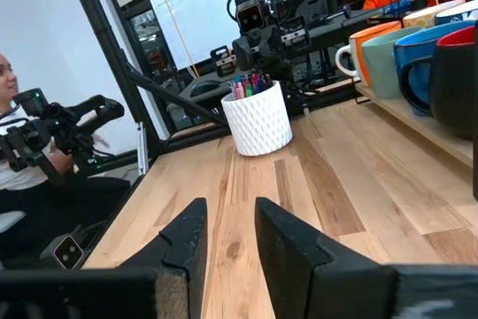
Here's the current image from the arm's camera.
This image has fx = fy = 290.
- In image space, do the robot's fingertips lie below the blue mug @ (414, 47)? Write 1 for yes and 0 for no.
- 1
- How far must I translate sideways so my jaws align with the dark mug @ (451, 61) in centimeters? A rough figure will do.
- right 24 cm
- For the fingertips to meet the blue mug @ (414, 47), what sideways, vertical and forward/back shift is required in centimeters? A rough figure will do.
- right 25 cm, up 6 cm and forward 29 cm
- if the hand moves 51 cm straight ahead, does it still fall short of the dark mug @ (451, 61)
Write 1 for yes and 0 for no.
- 0
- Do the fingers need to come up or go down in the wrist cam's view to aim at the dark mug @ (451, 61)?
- up
